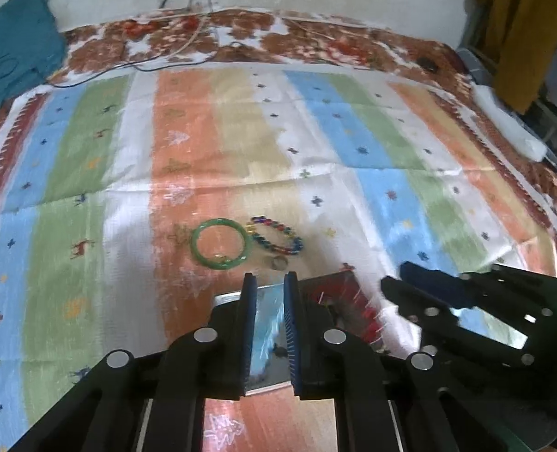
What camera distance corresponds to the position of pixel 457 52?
95.8 centimetres

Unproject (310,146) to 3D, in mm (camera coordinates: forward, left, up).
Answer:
(484, -56, 139)

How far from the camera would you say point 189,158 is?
16.60 inches

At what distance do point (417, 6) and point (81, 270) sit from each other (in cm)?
141.8

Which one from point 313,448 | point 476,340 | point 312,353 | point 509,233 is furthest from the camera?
point 509,233

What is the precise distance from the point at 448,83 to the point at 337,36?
485mm

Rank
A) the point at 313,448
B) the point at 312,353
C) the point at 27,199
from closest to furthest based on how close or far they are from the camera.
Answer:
the point at 312,353 → the point at 313,448 → the point at 27,199

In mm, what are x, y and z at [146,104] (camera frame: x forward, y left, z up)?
(484, 262, 241)

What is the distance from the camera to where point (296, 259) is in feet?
1.166

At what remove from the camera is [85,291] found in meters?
0.266

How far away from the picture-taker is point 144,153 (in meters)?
0.411

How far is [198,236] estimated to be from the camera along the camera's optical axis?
34.6cm

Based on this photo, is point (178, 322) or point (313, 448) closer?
point (313, 448)

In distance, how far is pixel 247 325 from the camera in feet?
0.292

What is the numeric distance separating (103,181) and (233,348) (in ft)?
1.275

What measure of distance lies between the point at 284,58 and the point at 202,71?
10.16 inches

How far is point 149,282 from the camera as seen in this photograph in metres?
0.293

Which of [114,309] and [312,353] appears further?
[114,309]

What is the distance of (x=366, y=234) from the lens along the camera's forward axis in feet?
1.284

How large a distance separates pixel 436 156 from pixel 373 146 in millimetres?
177

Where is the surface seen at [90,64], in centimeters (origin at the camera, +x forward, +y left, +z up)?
(56.3, 51.9, 44.3)

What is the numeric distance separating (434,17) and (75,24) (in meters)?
1.491

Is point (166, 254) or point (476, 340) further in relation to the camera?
point (166, 254)
